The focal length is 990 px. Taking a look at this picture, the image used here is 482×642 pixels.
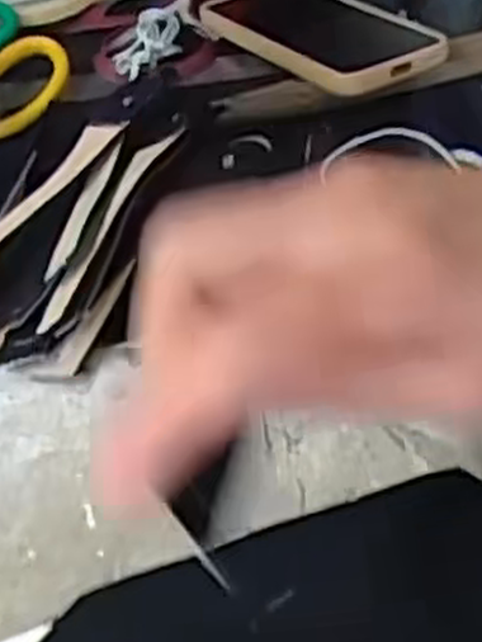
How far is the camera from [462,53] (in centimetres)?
54.7

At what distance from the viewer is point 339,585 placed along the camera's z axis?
269 mm

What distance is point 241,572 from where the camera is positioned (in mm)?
270

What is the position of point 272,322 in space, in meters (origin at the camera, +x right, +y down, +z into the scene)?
(0.006, 0.000, 0.197)

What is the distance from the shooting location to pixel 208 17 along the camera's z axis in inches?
24.06

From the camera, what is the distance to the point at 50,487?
1.189 feet

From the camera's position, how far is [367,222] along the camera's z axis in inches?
8.15

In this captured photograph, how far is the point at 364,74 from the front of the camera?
50.0cm

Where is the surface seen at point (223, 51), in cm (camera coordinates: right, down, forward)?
(-1.1, -16.4, 59.4)

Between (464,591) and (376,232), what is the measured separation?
0.362 ft

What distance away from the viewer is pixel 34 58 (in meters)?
0.592

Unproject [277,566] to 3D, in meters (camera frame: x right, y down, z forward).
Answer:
(0.010, 0.062, 0.272)

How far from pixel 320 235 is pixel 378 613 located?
10.4 cm

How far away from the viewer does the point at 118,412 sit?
1.253ft
